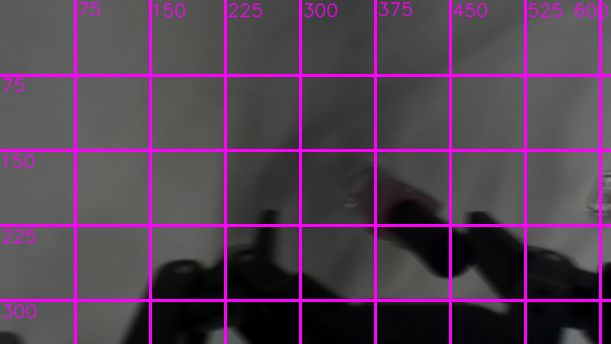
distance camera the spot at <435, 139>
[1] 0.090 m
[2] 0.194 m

2

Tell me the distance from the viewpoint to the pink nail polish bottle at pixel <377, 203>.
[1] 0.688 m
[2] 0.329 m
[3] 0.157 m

3

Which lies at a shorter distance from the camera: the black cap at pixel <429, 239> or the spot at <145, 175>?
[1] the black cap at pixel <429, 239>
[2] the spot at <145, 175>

1

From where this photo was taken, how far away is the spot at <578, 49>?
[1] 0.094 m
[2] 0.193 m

2

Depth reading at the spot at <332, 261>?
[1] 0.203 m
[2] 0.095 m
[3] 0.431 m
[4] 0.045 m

1

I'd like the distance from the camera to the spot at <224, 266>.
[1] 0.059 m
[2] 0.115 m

2

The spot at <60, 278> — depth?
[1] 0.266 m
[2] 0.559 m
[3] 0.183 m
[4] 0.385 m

3

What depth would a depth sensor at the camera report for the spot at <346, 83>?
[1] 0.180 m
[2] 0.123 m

1

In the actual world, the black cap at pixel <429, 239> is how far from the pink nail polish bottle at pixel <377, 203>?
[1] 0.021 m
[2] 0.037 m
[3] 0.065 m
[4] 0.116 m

2

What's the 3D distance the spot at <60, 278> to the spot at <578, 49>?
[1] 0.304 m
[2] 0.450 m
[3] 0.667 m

1

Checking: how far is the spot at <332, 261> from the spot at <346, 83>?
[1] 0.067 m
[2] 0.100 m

2

